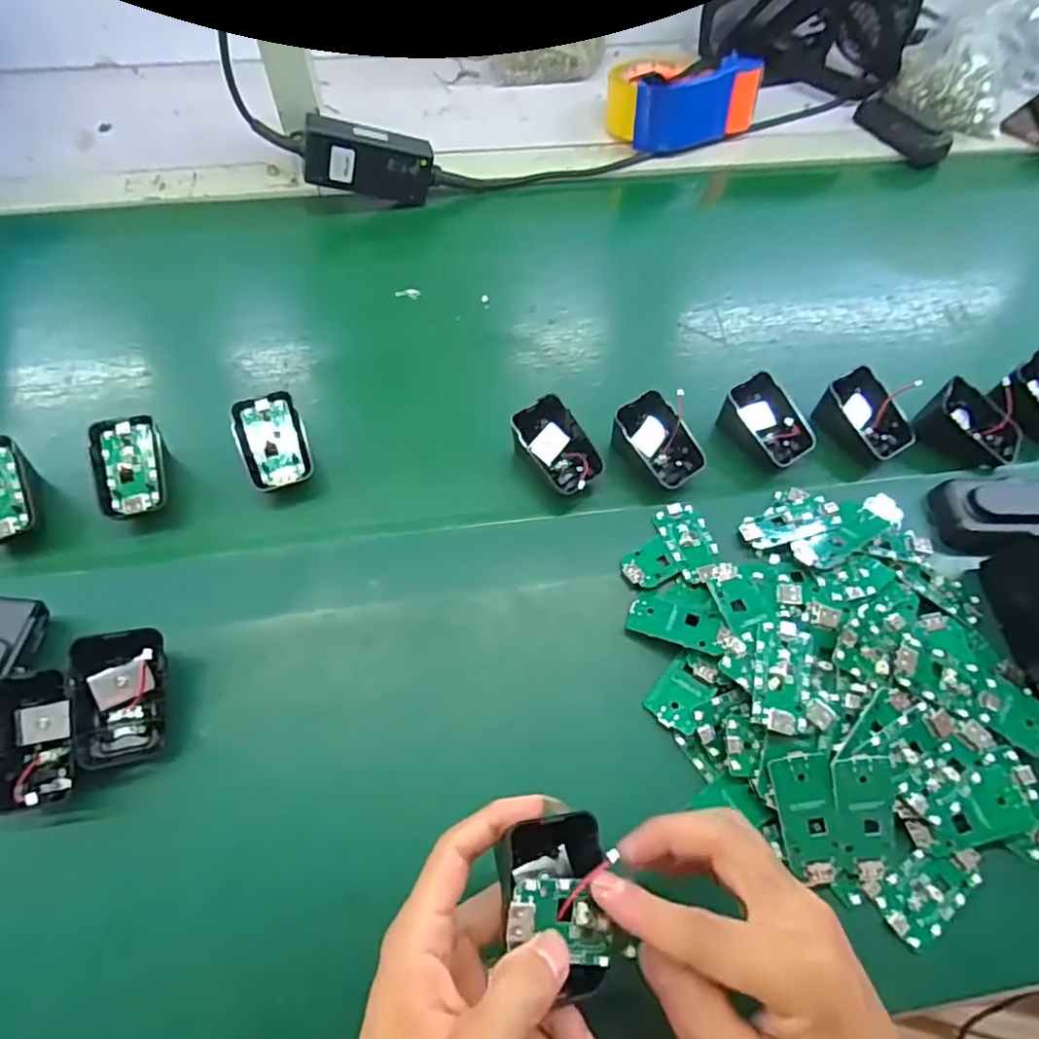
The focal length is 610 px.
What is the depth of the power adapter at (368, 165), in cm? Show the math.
Opposite edges: (303, 146), (434, 178)
True size ≈ 12.7 cm
Size in the image = √((434 − 303)² + (178 − 146)²) = 135 px
Depth = focal length × true size ÷ size in the image = 610 × 12.7 ÷ 135 = 57.4 cm
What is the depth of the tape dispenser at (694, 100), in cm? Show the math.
Opposite edges: (605, 107), (757, 99)
True size ≈ 16.4 cm
Size in the image = √((757 − 605)² + (107 − 99)²) = 152 px
Depth = focal length × true size ÷ size in the image = 610 × 16.4 ÷ 152 = 65.8 cm
